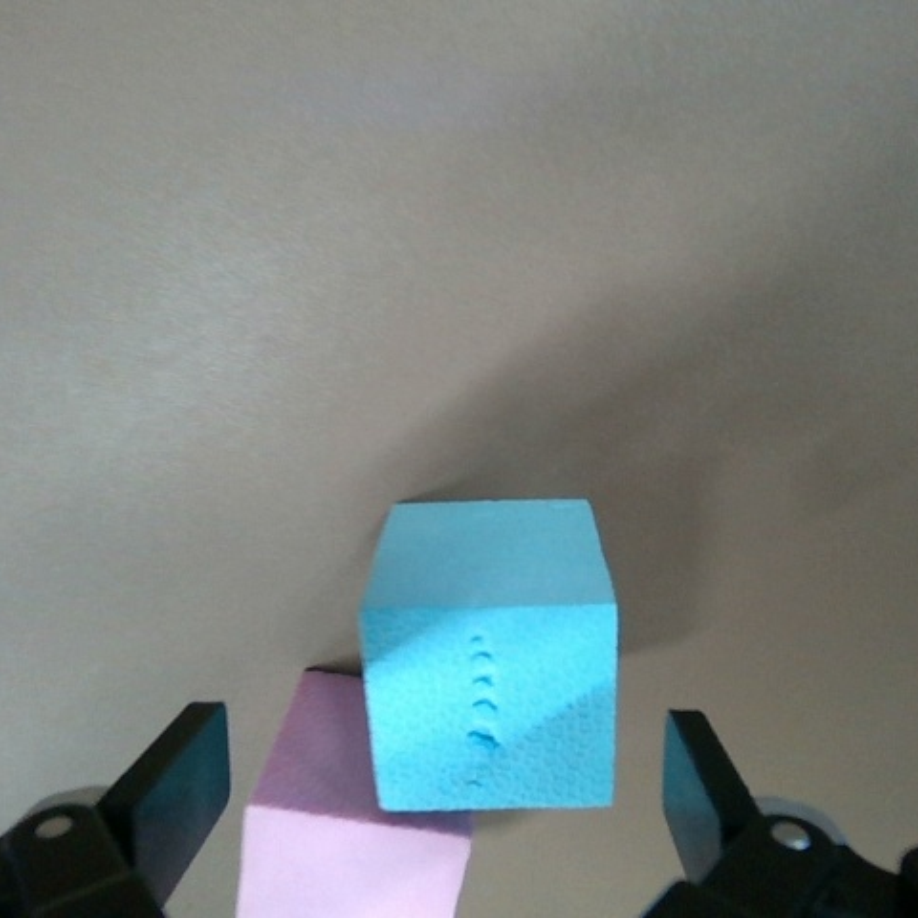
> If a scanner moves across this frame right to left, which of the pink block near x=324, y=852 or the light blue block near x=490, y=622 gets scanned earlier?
the light blue block
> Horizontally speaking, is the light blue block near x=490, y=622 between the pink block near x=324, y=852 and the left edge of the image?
no
